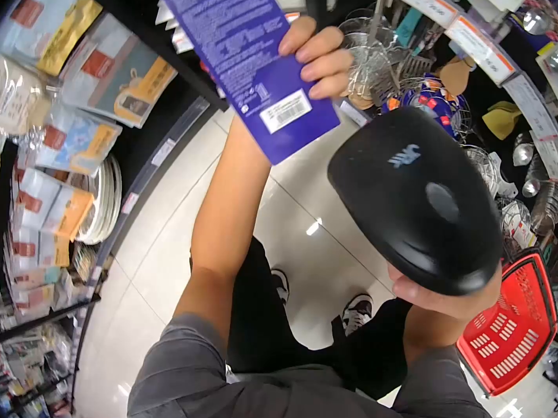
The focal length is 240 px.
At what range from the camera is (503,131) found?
1.413ft

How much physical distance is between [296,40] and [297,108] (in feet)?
0.20

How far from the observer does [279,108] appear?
0.19 metres

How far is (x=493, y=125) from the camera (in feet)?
1.46

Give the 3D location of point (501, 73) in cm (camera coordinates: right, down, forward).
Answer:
(26.0, -17.3, 16.0)

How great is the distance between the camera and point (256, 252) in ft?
1.61

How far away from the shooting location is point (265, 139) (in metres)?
0.20

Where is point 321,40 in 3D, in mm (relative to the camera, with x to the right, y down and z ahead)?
(28, -131, 152)

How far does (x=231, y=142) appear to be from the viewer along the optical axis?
25.6 cm

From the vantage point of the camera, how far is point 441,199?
80mm

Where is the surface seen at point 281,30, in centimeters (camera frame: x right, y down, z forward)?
(-0.4, -14.2, 15.3)

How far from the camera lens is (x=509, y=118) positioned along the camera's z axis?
1.271ft

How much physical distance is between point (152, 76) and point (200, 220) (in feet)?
1.63

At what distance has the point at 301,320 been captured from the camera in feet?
2.42
